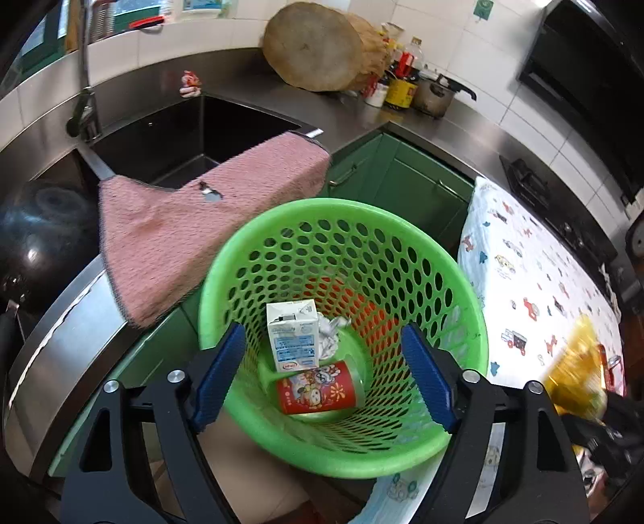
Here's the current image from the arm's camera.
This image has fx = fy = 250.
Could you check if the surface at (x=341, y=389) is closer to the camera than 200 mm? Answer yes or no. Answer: No
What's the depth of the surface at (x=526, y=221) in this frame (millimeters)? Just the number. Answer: 454
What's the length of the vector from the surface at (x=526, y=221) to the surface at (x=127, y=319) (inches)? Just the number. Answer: 29.3
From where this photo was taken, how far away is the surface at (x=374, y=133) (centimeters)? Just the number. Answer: 56.6
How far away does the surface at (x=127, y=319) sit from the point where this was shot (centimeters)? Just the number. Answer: 16.4
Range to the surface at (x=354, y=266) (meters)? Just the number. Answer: 0.336
